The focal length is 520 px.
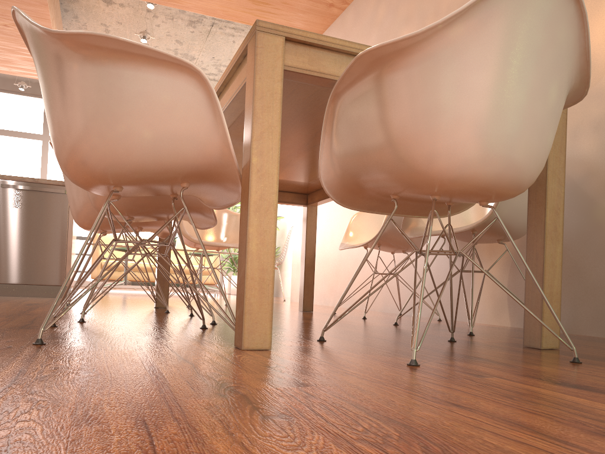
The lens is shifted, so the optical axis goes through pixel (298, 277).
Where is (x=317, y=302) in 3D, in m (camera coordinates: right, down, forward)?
(0.19, 0.25, 5.19)

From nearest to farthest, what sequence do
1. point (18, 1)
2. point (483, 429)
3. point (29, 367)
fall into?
point (483, 429) → point (29, 367) → point (18, 1)

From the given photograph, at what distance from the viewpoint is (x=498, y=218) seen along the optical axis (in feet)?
4.55

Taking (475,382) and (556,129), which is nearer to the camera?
(475,382)

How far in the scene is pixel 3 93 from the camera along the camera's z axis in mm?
8368

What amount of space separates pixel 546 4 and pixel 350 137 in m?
0.54

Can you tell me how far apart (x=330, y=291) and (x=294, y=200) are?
1637 millimetres

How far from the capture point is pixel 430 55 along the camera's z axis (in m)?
1.18

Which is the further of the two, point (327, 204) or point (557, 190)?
point (327, 204)

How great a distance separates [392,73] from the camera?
1.23 m

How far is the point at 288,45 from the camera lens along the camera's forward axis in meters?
1.32

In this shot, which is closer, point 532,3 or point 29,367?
point 29,367

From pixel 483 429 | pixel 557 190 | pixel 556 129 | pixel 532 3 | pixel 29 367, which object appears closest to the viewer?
pixel 483 429

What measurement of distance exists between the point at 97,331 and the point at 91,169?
1.62 feet

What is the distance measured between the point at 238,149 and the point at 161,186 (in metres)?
1.01

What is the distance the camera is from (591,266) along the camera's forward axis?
2.33m

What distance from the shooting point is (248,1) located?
4840mm

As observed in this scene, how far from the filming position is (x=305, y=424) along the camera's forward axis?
1.97 feet

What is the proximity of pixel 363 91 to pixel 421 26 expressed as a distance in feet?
9.16

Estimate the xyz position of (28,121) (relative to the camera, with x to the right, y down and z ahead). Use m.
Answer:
(-4.40, -2.55, 8.50)

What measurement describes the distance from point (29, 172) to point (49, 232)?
5.35m

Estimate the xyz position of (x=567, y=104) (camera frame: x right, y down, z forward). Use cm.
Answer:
(76, -49, 147)

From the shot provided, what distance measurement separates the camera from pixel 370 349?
1400 mm
